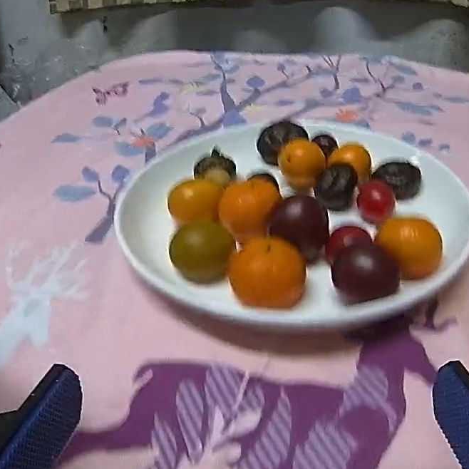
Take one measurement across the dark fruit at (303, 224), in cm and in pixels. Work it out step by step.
Actual size: about 3.8 cm
Edges: (277, 206), (327, 242)
Apparent size = sqrt((327 - 277)^2 + (242 - 206)^2) = 62 px
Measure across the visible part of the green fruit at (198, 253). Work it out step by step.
Actual size: about 3.7 cm
Edges: (189, 280), (210, 221)
Apparent size = sqrt((210 - 189)^2 + (280 - 221)^2) = 63 px
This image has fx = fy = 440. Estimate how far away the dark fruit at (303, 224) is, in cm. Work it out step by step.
Depth = focal length * actual size / apparent size = 440 * 3.8 / 62 = 27.0 cm
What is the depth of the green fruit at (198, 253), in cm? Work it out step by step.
Depth = focal length * actual size / apparent size = 440 * 3.7 / 63 = 25.8 cm
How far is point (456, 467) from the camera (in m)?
0.168
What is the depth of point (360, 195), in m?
0.313
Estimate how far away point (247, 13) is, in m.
1.059
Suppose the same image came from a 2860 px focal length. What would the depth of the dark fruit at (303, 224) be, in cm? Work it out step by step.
Depth = focal length * actual size / apparent size = 2860 * 3.8 / 62 = 175.3 cm
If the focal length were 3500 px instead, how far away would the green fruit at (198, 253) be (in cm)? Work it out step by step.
Depth = focal length * actual size / apparent size = 3500 * 3.7 / 63 = 205.6 cm
